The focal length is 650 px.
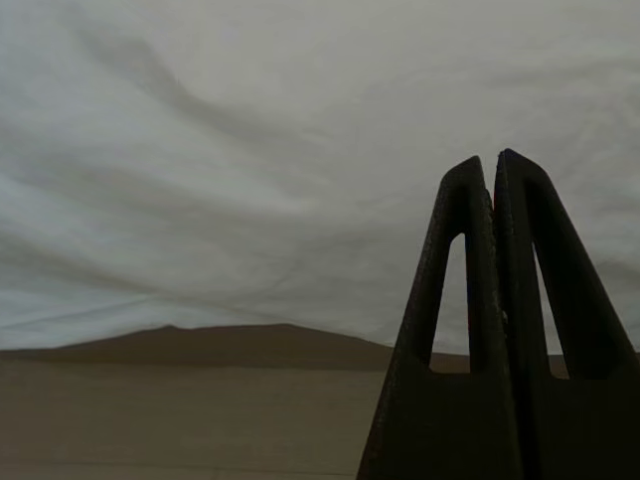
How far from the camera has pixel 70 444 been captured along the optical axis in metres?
0.855

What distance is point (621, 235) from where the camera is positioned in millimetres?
320

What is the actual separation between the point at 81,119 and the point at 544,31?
24.7 cm

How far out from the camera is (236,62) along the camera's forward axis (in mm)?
341

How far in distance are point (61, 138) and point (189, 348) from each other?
0.554m

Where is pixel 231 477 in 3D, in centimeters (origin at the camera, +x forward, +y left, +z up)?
(78.7, 9.7, -27.2)

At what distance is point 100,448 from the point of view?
0.842 metres

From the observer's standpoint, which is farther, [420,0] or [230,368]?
[230,368]

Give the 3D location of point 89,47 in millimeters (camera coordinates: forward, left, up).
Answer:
(366, 120, 103)

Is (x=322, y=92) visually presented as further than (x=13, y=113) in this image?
No

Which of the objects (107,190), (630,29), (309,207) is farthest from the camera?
(107,190)

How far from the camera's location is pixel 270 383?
0.840m

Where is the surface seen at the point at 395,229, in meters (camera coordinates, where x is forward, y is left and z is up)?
(0.337, -0.040, 0.006)

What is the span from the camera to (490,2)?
30.3 centimetres

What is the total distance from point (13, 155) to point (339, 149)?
0.609 ft

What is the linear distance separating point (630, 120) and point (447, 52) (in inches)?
3.80

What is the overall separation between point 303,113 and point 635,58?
0.166m

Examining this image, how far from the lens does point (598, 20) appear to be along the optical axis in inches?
11.42

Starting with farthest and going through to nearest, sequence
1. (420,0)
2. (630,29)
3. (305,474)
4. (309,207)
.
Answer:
(305,474)
(309,207)
(420,0)
(630,29)

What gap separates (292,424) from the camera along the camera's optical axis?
2.638ft

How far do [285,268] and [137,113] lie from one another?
11.3 centimetres

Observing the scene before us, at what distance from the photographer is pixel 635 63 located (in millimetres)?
289

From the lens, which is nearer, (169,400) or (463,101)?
(463,101)
